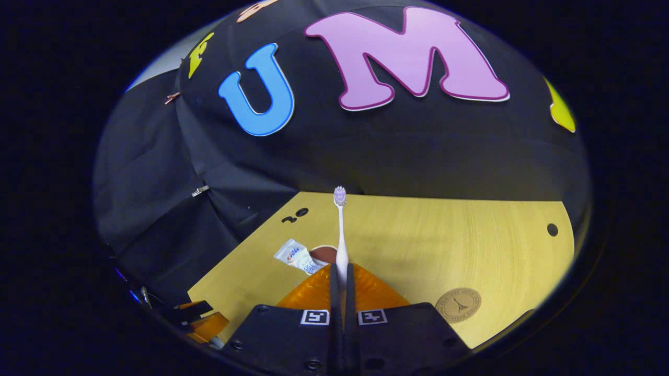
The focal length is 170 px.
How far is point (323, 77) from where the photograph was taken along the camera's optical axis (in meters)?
0.295

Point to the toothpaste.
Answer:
(298, 256)

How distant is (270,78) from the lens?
1.074 feet

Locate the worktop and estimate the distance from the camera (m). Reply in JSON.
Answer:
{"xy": [470, 241], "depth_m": 0.275}

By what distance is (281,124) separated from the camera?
44.6 cm

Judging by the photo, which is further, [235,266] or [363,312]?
[235,266]

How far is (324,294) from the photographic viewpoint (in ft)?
0.301

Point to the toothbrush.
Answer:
(340,235)

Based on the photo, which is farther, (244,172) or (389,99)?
(244,172)

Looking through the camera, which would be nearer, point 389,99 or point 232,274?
point 389,99

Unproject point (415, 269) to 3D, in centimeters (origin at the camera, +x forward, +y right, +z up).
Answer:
(28.2, 16.4, -18.0)

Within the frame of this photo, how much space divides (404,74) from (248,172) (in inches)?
29.22

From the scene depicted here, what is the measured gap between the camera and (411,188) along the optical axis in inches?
17.97

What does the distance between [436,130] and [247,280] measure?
2.122 feet

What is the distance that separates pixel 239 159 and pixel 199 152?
0.313m

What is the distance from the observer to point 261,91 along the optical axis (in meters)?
0.371

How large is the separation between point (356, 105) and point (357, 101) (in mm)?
13

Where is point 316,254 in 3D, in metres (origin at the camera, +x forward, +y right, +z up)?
(0.284, -0.034, -0.128)

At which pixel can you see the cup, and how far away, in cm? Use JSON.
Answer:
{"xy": [323, 253], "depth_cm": 28.5}

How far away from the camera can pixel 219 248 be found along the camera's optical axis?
80.9 centimetres

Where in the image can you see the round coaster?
(458,305)

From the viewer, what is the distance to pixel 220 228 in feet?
2.695
